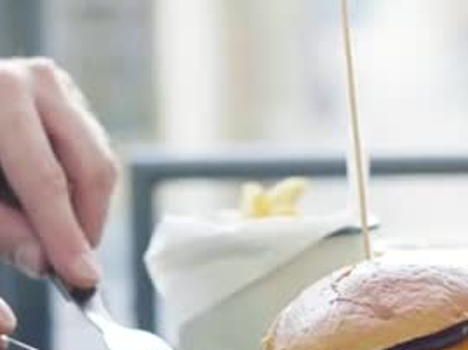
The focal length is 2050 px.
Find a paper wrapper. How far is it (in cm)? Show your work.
Location: (239, 277)
Edge pixels: (164, 312), (354, 223)
Size in the image = sqrt((354 - 164)**2 + (312 - 223)**2) = 210 px
Physical size ~ 10.4 cm
Depth = focal length * physical size / size in the image = 2050 * 10.4 / 210 = 101.5 cm
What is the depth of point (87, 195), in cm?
104.9
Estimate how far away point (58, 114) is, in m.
1.030
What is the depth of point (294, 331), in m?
0.873
